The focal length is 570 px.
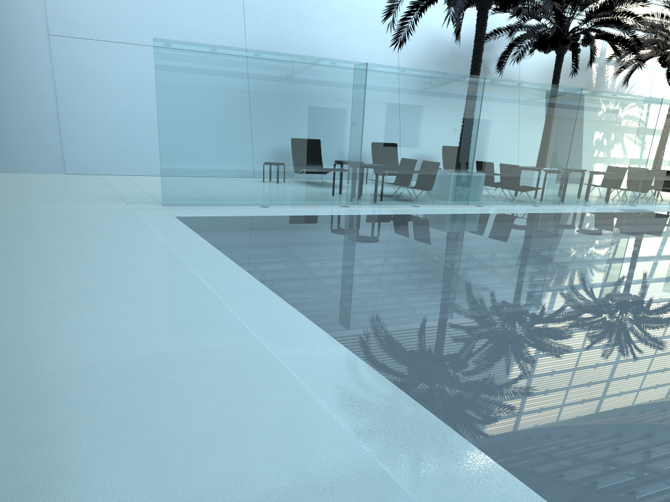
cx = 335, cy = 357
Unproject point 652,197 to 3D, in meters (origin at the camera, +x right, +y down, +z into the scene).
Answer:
(8.66, -4.35, 15.56)

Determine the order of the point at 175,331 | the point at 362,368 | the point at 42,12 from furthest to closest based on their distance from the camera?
the point at 42,12, the point at 175,331, the point at 362,368

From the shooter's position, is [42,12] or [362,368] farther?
[42,12]

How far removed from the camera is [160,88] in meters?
9.50

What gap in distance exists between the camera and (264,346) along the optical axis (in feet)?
13.0

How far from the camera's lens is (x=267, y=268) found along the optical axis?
20.7 ft

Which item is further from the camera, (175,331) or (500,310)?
(500,310)

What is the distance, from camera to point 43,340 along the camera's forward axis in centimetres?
381

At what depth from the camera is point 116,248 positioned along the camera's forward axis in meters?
6.63

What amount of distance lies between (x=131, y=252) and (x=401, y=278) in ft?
10.1

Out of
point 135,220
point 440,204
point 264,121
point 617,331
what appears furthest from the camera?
point 440,204

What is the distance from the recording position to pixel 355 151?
11383mm

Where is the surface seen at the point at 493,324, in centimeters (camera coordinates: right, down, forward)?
(135, -28, 485)

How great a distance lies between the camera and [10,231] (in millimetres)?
7257

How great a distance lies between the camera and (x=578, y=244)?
896 centimetres

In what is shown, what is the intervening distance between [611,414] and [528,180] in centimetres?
1152

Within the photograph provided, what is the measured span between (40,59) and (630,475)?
16199 millimetres

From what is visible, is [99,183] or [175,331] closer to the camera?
[175,331]

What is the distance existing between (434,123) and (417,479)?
10.9 m

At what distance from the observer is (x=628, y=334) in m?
4.80

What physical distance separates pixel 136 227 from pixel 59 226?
3.24ft

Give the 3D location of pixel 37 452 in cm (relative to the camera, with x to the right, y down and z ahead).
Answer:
(-133, 43, 256)

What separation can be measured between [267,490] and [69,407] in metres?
1.28
